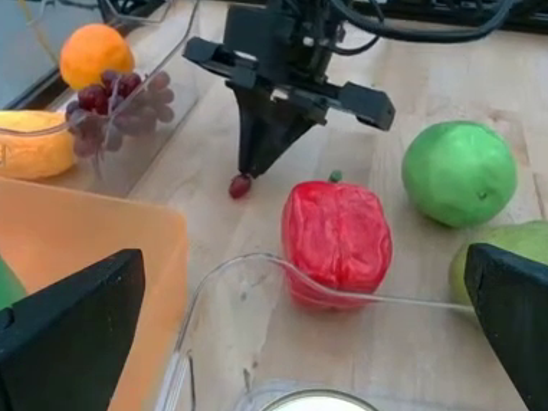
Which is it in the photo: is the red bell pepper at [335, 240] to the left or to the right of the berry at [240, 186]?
right
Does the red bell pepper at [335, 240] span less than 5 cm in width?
no
